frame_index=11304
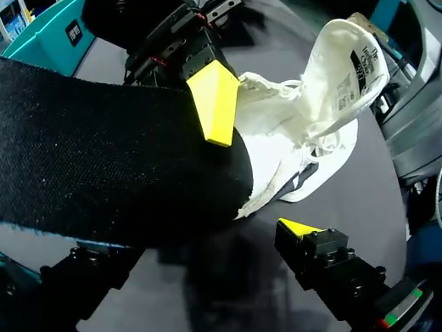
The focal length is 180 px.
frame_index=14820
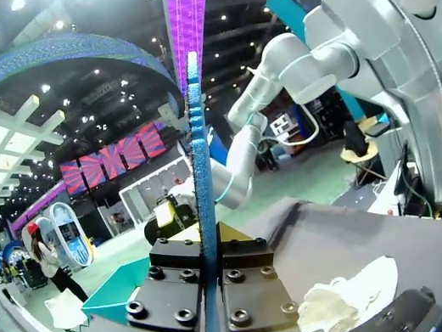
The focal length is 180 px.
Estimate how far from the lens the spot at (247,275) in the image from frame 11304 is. about 169 millimeters
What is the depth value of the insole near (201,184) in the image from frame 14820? about 81 millimeters
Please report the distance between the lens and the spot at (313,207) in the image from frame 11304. about 199 millimeters
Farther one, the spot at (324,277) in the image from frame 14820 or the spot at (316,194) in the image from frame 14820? the spot at (316,194) in the image from frame 14820
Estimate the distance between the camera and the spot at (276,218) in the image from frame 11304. about 192 millimeters
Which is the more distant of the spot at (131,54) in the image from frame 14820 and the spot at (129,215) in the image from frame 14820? the spot at (129,215) in the image from frame 14820
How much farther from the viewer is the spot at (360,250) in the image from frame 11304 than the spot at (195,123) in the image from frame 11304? about 97 millimeters
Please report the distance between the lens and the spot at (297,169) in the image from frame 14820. about 4109 millimeters
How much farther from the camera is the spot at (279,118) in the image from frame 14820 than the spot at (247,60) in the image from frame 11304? 5254 millimeters
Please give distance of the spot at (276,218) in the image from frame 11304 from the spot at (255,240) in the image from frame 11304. about 35 millimeters
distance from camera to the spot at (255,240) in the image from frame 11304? about 183 millimeters
